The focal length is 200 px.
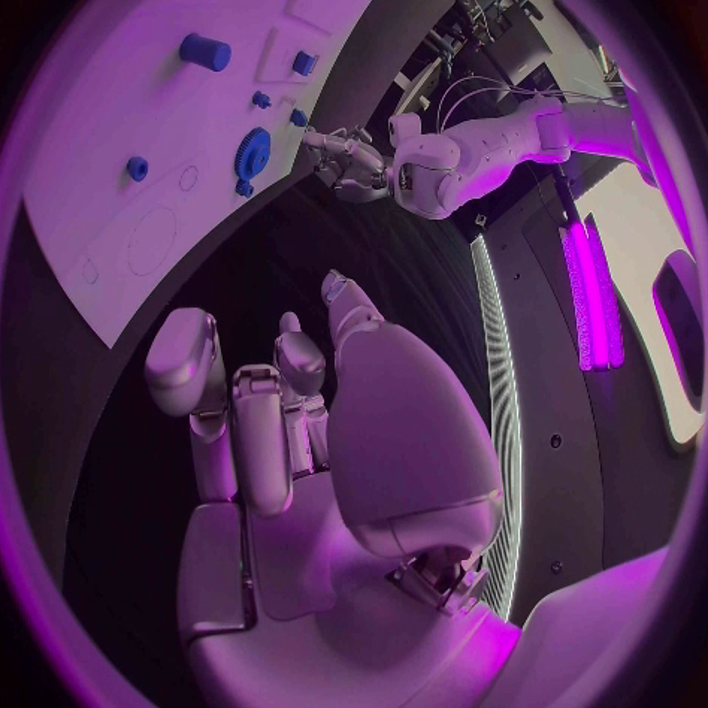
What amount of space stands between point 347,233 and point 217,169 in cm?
77.4

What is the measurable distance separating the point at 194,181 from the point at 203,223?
0.208 feet

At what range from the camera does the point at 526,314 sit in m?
1.28

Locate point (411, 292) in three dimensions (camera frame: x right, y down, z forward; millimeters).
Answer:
(309, -266, 1035)

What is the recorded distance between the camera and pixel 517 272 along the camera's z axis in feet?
5.00

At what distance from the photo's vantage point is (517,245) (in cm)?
165.4

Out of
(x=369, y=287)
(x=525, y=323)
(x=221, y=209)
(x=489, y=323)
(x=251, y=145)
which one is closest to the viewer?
(x=251, y=145)

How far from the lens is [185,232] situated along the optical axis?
6.62 inches

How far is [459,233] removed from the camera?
2.39 metres

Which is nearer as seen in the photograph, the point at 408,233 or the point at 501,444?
the point at 501,444

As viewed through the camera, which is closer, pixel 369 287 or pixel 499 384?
pixel 369 287

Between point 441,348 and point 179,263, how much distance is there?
109.6cm

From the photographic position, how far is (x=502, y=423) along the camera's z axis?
42.90 inches

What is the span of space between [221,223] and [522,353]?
1734 millimetres

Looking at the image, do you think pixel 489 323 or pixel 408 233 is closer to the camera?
pixel 408 233

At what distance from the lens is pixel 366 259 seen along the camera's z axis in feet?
2.91

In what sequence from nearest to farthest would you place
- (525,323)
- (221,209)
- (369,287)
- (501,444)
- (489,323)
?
(221,209) < (369,287) < (501,444) < (525,323) < (489,323)

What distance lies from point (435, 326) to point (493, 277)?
1.36 meters

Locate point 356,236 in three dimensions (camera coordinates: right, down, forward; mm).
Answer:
(13, -451, 903)

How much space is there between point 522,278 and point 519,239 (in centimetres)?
57.3

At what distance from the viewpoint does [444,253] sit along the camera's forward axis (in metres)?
1.62

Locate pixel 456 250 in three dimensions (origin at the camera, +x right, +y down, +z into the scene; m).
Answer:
(1.121, -0.905, 1.929)

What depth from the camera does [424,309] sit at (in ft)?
3.48
